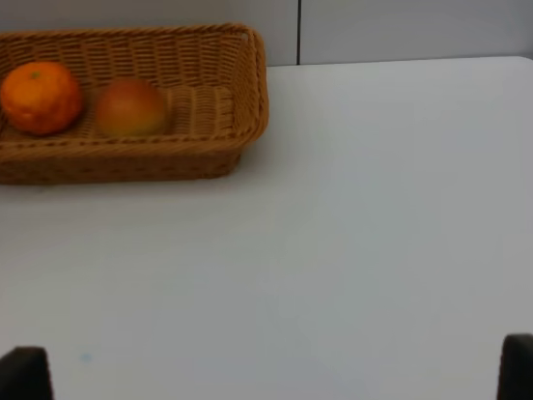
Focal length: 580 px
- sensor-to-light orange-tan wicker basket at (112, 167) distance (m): 0.497
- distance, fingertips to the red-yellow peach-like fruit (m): 0.428
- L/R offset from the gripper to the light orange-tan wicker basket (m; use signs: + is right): -0.124
